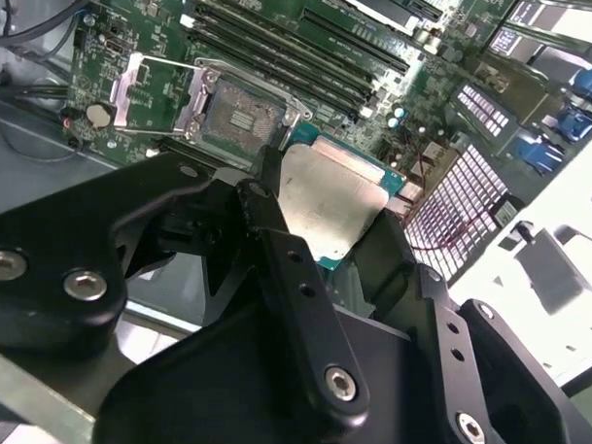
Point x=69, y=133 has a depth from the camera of 34.3cm.
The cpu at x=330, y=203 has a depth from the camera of 14.4cm.
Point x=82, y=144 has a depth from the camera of 34.4cm.
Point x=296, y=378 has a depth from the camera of 6.3cm.
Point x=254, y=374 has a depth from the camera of 6.8cm.
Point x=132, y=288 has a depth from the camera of 26.5cm.
